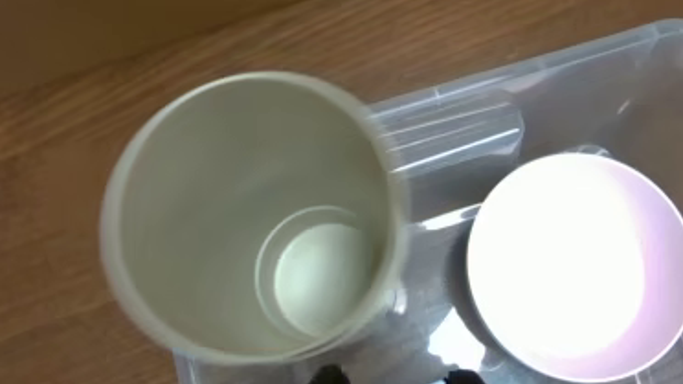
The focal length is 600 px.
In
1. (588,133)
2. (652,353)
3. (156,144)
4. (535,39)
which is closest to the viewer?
(156,144)

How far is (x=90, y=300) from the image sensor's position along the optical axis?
0.40 meters

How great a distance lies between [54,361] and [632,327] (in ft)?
1.13

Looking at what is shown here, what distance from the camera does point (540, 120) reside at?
300 mm

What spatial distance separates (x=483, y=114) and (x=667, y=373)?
21.0 cm

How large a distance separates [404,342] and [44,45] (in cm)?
29.7

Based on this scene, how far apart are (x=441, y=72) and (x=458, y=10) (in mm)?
51

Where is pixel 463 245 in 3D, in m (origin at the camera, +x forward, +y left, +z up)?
(0.380, -0.079, -0.034)

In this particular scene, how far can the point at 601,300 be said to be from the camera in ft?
0.98

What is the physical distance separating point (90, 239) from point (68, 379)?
0.09 metres

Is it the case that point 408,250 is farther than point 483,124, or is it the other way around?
point 408,250

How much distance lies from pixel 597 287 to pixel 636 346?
3.4 centimetres

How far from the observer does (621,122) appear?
0.32 m

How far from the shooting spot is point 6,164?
0.43 m

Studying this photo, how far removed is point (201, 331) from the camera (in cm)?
19.5

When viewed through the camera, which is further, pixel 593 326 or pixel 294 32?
pixel 294 32

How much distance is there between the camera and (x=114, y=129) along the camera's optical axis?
43.1 centimetres

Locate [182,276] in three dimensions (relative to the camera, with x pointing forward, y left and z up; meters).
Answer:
(0.213, 0.054, -0.029)

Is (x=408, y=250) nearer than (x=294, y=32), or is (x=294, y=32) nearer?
(x=408, y=250)

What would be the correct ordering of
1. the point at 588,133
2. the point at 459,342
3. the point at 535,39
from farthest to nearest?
the point at 535,39 → the point at 459,342 → the point at 588,133

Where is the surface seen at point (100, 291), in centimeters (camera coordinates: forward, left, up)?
(40.2, 15.4, -6.4)

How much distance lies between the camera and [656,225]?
0.30 m

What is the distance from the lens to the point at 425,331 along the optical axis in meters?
0.37
